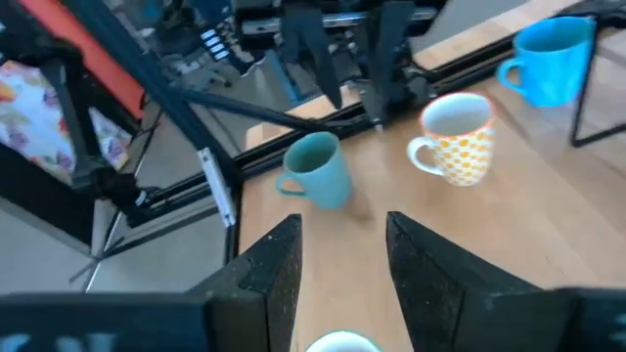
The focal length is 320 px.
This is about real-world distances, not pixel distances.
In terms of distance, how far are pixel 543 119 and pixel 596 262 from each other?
0.740 ft

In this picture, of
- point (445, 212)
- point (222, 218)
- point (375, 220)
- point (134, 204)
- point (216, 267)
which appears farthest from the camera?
point (134, 204)

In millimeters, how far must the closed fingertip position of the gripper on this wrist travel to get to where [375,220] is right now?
370

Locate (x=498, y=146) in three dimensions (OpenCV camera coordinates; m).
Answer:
(0.274, -0.045, 0.463)

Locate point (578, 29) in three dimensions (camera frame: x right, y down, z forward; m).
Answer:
(0.362, -0.199, 0.426)

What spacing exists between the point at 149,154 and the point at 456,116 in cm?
334.4

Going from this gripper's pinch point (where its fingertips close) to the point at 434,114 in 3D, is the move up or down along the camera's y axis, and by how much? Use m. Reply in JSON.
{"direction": "up", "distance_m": 0.100}

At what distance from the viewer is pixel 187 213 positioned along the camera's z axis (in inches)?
27.46

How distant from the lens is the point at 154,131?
3598mm

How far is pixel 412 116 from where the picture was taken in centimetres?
58.1

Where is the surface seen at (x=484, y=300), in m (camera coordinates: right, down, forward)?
(0.031, 0.023, 0.057)

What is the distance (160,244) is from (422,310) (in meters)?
2.454

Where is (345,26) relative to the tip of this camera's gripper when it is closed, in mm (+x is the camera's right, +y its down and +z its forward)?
(19, -149, 167)

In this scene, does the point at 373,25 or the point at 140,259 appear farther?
the point at 140,259

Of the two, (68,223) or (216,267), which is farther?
(68,223)

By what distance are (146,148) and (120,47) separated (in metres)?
3.275

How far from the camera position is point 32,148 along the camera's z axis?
2598 mm

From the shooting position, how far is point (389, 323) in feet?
1.198

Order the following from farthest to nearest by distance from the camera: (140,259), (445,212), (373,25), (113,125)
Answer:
(113,125), (140,259), (445,212), (373,25)

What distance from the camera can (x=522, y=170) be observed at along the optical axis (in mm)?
421

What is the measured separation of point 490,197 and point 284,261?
421 millimetres

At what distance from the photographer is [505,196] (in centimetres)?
40.8

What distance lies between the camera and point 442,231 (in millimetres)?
412

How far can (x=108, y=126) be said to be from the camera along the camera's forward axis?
3269 mm

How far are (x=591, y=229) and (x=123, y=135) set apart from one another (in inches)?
153.86

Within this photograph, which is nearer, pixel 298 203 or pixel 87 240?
pixel 298 203

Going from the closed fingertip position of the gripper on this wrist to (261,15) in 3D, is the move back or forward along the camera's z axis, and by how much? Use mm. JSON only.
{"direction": "forward", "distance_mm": 139}
